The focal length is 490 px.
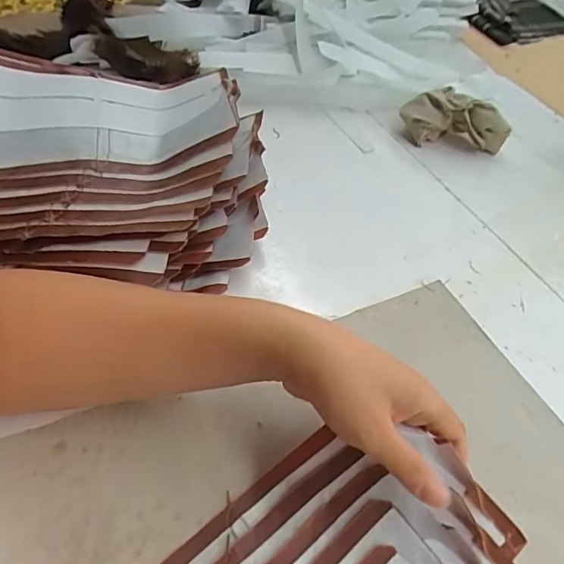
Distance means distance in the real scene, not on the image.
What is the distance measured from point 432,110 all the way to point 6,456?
1.601 feet

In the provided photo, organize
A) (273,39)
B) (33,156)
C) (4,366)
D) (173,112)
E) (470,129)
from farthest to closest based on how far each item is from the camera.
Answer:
(273,39) > (470,129) > (173,112) > (33,156) > (4,366)

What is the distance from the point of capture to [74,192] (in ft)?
1.140

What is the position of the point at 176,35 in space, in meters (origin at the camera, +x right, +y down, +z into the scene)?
(-0.125, -0.293, 0.580)

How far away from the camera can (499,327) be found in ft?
1.285

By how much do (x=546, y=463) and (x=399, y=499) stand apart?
4.46 inches

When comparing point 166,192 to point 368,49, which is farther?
point 368,49

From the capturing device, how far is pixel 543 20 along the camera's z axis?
71.5 cm

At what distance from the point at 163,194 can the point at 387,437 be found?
23.0 centimetres

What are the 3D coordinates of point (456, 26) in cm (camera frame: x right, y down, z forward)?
(22.6, -33.1, 63.3)

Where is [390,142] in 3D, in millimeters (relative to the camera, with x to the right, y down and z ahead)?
(117, -152, 530)

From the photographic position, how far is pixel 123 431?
32.1 centimetres

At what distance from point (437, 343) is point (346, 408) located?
139mm

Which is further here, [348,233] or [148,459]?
[348,233]

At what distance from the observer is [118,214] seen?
347 millimetres

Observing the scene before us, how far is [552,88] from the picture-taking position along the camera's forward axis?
62.4 cm

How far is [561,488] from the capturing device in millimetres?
313

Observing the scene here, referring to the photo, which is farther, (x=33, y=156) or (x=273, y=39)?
(x=273, y=39)

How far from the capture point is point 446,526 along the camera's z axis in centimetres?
27.4

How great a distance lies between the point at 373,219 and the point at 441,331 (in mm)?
127

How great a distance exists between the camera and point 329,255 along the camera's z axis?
0.450m

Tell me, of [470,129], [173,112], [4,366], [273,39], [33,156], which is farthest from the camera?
[273,39]
